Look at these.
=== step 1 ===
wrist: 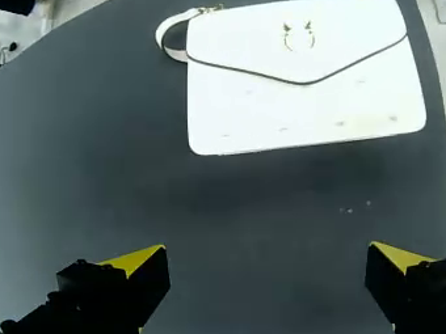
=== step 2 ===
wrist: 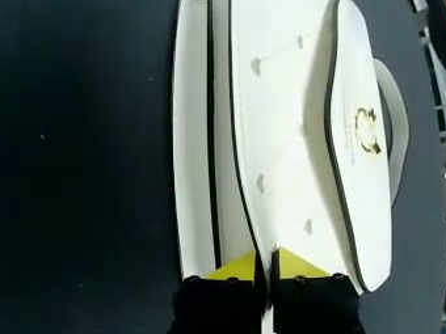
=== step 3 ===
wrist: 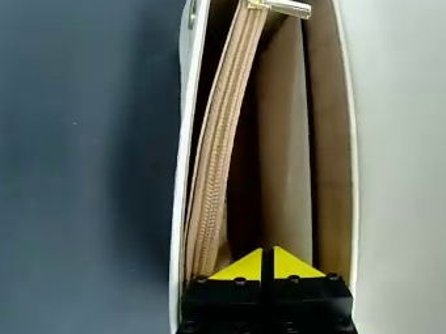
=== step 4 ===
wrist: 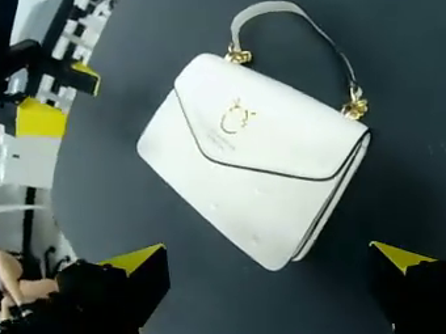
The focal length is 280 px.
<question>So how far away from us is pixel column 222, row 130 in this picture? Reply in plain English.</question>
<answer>Approximately 237 millimetres.</answer>
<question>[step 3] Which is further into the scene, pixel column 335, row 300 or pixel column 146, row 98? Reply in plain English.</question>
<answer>Pixel column 146, row 98 is the farther one.</answer>
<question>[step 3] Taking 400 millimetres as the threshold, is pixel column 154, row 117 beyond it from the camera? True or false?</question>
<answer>false</answer>
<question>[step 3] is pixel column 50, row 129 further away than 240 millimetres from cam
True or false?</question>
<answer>false</answer>
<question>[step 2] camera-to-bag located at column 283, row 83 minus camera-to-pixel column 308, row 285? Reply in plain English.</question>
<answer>It's 38 millimetres farther away.</answer>
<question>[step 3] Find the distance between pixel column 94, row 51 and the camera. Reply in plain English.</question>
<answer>160 millimetres.</answer>
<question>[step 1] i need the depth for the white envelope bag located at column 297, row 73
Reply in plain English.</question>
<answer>Around 195 millimetres.</answer>
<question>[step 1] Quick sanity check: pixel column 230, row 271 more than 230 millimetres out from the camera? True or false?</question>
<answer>true</answer>
